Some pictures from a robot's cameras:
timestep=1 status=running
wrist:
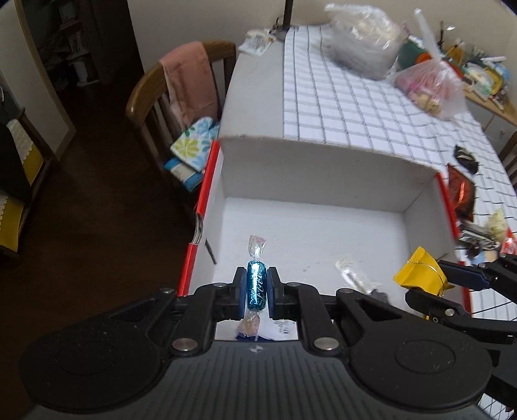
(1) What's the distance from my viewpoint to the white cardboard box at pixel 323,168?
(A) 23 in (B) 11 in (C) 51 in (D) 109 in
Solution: (B) 11 in
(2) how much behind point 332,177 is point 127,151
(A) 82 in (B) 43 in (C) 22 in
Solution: (B) 43 in
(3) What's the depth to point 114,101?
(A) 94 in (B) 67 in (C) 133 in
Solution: (B) 67 in
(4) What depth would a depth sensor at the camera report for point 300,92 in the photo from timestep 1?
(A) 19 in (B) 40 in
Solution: (A) 19 in
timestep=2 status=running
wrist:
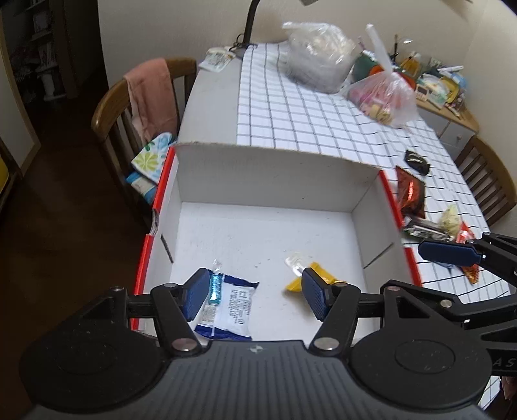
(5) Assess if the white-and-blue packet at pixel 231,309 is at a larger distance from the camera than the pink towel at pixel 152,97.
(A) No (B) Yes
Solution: (A) No
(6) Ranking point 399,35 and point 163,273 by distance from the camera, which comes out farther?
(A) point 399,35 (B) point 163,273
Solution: (A) point 399,35
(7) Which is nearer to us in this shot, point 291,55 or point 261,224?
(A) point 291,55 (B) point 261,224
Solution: (B) point 261,224
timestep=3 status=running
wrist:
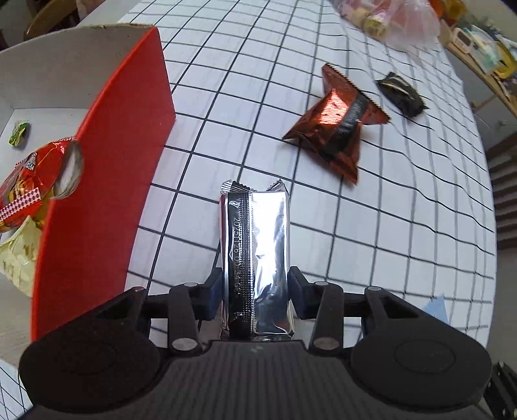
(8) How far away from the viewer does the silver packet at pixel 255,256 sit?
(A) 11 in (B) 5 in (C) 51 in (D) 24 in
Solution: (B) 5 in
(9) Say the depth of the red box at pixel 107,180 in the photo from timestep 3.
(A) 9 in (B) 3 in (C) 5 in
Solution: (C) 5 in
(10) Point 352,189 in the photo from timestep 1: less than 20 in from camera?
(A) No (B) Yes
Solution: (B) Yes
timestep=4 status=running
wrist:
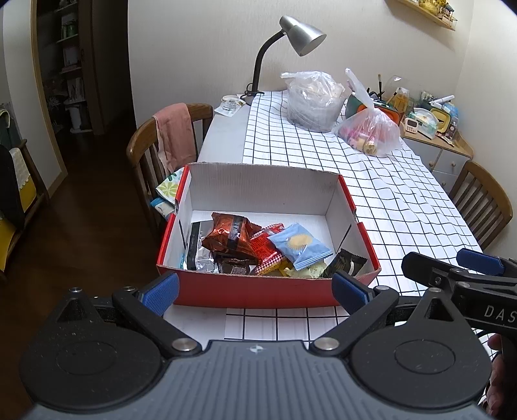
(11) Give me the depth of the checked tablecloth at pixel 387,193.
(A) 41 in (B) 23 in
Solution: (B) 23 in
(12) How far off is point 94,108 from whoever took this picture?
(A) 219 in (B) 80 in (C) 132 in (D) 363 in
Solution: (B) 80 in
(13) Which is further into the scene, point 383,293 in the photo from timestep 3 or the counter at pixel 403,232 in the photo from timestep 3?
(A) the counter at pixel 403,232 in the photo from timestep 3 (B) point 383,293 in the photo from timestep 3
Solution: (A) the counter at pixel 403,232 in the photo from timestep 3
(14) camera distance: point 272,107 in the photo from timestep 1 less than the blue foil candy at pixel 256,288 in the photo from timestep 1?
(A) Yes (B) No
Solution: (B) No
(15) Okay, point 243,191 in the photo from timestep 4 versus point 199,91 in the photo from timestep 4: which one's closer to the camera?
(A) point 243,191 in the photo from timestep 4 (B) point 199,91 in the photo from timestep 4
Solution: (A) point 243,191 in the photo from timestep 4
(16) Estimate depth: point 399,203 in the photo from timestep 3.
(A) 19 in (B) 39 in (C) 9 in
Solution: (C) 9 in
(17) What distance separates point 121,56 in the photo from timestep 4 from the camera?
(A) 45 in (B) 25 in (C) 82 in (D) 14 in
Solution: (C) 82 in
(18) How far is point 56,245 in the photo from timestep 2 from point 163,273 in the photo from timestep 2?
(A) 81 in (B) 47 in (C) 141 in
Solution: (B) 47 in
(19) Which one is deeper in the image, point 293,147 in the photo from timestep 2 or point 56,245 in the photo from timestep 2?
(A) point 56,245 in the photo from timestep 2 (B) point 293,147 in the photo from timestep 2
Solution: (A) point 56,245 in the photo from timestep 2
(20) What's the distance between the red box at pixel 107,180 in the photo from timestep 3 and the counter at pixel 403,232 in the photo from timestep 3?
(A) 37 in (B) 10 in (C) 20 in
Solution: (B) 10 in
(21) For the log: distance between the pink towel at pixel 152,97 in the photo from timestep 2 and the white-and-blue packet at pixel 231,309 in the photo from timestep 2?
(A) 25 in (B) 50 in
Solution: (A) 25 in
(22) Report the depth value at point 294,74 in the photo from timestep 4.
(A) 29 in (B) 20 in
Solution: (A) 29 in
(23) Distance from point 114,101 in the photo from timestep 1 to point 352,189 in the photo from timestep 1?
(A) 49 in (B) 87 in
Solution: (B) 87 in
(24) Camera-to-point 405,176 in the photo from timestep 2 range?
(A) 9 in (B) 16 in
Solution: (B) 16 in
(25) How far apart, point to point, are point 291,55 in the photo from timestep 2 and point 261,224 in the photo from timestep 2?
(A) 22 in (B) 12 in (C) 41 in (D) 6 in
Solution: (A) 22 in
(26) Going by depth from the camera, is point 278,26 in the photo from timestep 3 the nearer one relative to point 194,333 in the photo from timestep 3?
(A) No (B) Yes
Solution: (A) No
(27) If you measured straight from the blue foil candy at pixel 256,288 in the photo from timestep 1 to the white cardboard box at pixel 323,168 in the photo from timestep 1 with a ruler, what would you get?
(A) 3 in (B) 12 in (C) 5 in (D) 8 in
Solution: (D) 8 in
